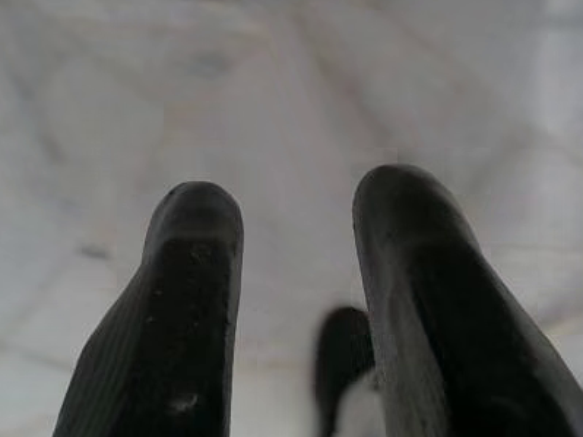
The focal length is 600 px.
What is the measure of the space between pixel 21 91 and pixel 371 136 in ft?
1.410

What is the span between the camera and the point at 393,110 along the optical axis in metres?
0.695

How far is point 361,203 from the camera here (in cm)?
10.0

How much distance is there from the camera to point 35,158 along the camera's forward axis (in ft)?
2.210

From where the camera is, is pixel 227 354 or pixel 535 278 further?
pixel 535 278

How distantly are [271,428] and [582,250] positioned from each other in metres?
0.402

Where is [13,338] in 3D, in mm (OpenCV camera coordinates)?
(-304, 131, 646)

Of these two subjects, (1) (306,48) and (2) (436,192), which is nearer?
(2) (436,192)

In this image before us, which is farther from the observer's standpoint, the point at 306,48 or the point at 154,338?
the point at 306,48

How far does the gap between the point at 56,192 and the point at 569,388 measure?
26.31 inches

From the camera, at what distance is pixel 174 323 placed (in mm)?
62

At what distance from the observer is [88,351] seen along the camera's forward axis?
0.210ft

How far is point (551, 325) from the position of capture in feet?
2.241

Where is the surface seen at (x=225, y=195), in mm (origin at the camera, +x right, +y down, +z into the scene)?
(-11, -4, 96)

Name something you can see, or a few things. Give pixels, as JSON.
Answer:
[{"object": "pale marble floor", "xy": [9, 84]}]

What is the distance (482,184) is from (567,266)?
0.130 meters

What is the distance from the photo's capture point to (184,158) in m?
0.667

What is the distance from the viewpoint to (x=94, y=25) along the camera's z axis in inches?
27.98
